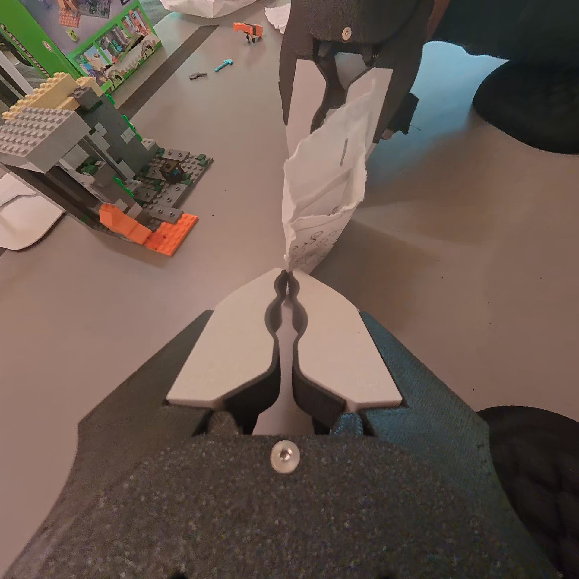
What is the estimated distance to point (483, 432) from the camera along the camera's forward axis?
4.70 inches

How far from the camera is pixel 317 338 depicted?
0.271 feet

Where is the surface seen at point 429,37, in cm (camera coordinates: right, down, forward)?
(11.6, -20.8, 20.0)

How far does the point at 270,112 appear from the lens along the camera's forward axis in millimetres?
303

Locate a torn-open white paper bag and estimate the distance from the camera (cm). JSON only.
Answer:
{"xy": [322, 188], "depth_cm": 11.7}

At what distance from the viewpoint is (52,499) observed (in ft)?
0.51

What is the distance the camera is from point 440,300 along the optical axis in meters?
0.17

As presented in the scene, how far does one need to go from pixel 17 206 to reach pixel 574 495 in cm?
53.9

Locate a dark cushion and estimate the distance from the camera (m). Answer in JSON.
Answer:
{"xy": [532, 109], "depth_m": 0.202}

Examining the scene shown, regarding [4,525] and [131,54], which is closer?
[4,525]

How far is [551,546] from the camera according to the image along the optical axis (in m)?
0.10

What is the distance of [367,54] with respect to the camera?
15.6 cm

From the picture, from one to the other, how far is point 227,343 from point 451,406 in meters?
0.07

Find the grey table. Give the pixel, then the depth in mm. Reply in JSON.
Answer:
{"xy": [94, 313], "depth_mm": 215}

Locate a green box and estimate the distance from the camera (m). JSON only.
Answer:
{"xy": [94, 40], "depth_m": 0.377}

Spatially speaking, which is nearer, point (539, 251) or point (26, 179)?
point (539, 251)

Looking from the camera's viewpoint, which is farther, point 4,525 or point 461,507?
point 4,525

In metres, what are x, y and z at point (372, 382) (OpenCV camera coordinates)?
(0.023, 0.026, 0.068)

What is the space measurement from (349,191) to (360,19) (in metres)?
0.12

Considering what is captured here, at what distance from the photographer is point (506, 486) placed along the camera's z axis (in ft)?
0.35

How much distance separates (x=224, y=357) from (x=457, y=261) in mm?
179
